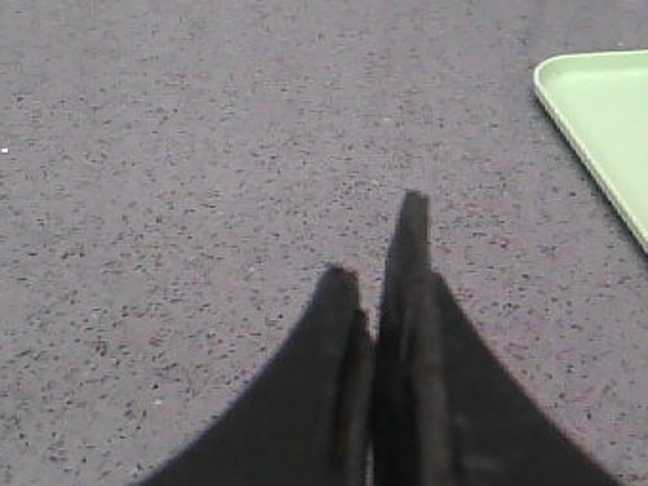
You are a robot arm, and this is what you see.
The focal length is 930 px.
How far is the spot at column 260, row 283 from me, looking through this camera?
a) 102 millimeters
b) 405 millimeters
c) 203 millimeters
b
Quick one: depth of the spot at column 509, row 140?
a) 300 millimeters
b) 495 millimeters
b
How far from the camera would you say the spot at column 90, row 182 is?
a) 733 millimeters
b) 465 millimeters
b
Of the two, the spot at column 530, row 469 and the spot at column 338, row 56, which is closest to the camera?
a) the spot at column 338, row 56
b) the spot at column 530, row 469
b
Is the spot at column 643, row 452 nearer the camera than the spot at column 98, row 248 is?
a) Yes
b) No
a
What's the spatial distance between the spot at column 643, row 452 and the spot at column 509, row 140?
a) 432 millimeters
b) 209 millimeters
b
